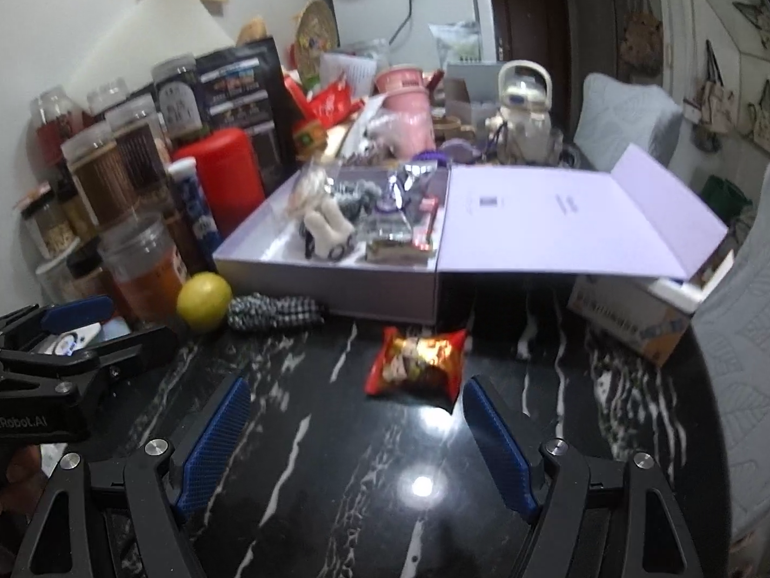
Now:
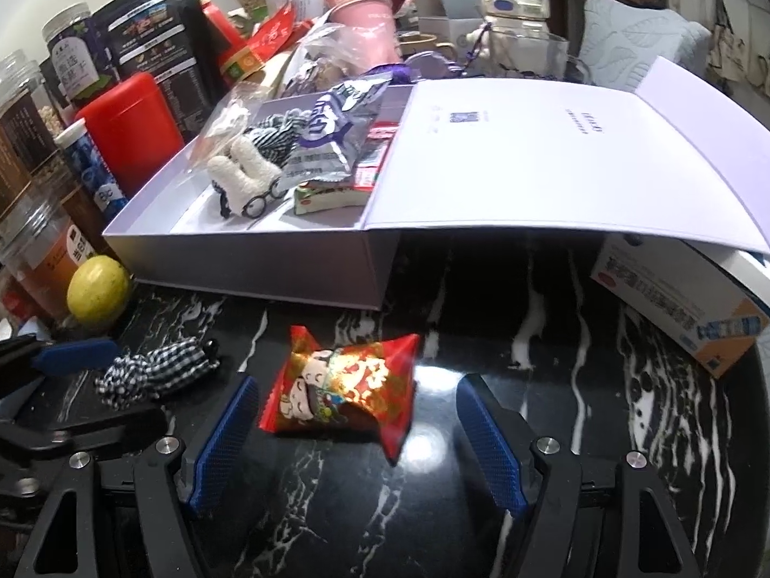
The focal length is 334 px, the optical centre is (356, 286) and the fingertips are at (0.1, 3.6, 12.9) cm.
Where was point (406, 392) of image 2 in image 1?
[459, 365]
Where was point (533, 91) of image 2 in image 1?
[534, 179]
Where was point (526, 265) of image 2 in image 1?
[525, 298]
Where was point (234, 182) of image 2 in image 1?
[323, 233]
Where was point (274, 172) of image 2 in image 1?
[351, 228]
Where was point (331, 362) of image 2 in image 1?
[418, 343]
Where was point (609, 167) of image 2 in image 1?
[579, 234]
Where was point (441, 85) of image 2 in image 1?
[469, 172]
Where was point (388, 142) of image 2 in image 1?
[432, 214]
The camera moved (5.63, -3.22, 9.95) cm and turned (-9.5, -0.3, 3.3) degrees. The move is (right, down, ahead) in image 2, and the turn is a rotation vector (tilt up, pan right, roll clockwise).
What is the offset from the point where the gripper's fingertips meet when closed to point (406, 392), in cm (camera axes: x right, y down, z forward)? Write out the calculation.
In image 1: (459, 365)
Lens distortion: small
Corrected for the turn = (459, 365) rotated by (9.5, 0.3, -3.3) degrees = (461, 302)
Disparity in y = 302 − 392 = -90 px
Pixels from centre = 302 − 286 = 16 px
Depth = (focal length × move down − pixels from centre × move ahead) ÷ disparity = (334 × (-3.22) − 16 × 9.95) ÷ (-90) = (-1075.48 − 159.2) ÷ (-90) = -1234.68 ÷ (-90) = 13.7 cm
Right of the camera ≈ 2.1 cm
Down from the camera ≈ 4.6 cm
From the fingertips = (right, down, depth) − fingertips = (2.1, 4.6, 13.7) − (0.1, 3.6, 12.9) = (2.0, 1.0, 0.8) cm
Is that point where the fingertips would close? maybe
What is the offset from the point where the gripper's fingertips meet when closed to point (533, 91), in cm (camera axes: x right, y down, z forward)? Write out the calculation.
In image 1: (534, 179)
Lens distortion: too large to triangulate
Depth ≈ 20.6 cm
Right of the camera ≈ 14.1 cm
Down from the camera ≈ -15.6 cm
From the fingertips = (right, down, depth) − fingertips = (14.1, -15.6, 20.6) − (0.1, 3.6, 12.9) = (14.0, -19.2, 7.7) cm
Is that point where the fingertips would close? no
